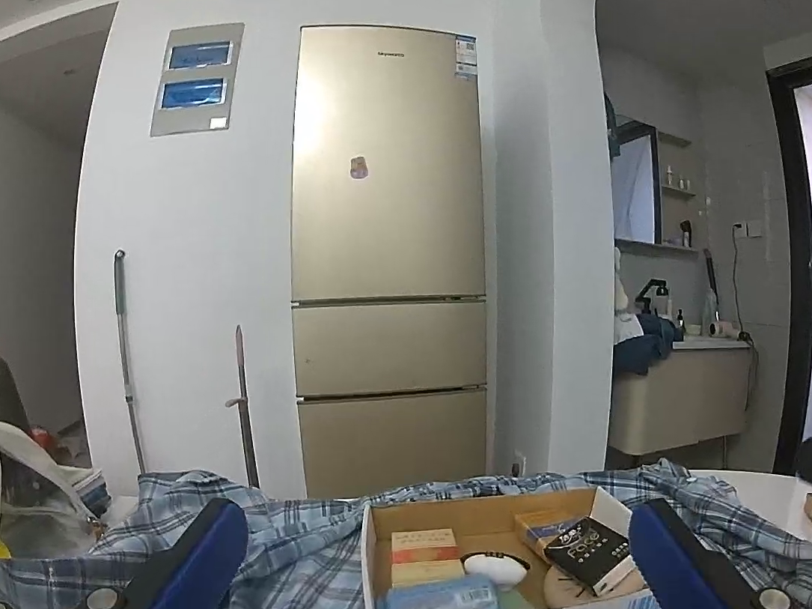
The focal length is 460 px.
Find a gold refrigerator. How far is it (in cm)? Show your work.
Location: (388, 239)
Edge pixels: (292, 262), (483, 257)
Span in pixels = √((483 − 292)² + (262 − 257)²) = 191 px
Real span ≈ 51.3 cm
Depth = focal length × real span ÷ span in pixels = 460 × 51.3 ÷ 191 = 123.5 cm
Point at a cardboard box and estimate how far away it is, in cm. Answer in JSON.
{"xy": [483, 523], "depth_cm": 43.8}
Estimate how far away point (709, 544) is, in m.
0.36
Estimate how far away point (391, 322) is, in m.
1.20
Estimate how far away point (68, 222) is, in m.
2.68
